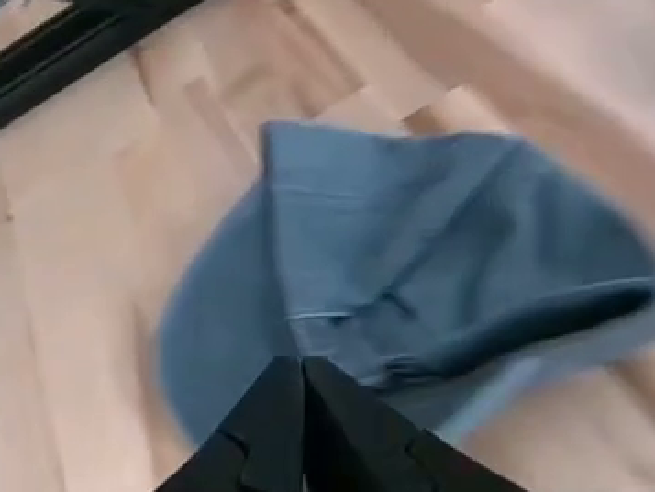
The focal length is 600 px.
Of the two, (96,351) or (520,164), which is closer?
(520,164)

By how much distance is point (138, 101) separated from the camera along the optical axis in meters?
0.446

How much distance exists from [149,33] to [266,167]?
0.241m

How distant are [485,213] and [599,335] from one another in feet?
0.275

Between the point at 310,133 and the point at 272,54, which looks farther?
the point at 272,54

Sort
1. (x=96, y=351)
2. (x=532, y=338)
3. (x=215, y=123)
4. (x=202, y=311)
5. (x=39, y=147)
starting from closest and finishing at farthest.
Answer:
(x=532, y=338) → (x=202, y=311) → (x=96, y=351) → (x=215, y=123) → (x=39, y=147)

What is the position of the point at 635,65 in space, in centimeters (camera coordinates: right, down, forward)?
(16.3, -9.6, 34.7)

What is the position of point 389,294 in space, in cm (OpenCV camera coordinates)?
(3.0, 2.5, 30.2)

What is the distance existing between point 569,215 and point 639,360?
0.070 meters

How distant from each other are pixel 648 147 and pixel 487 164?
0.082 m

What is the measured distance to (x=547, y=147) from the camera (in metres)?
0.334

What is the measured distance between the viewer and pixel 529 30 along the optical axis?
1.246 feet

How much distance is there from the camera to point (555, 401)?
267 mm

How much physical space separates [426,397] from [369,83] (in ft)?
0.716

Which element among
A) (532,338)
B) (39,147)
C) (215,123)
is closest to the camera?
(532,338)

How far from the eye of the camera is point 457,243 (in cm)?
30.4

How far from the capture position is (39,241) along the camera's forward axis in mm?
399

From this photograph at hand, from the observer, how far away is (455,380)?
253mm

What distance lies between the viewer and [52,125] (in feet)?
1.514

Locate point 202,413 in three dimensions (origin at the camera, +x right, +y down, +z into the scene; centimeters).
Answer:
(-6.3, 8.4, 28.9)

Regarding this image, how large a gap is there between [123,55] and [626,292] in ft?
1.332

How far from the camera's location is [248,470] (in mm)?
63

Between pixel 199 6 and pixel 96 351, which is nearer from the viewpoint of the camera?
pixel 96 351
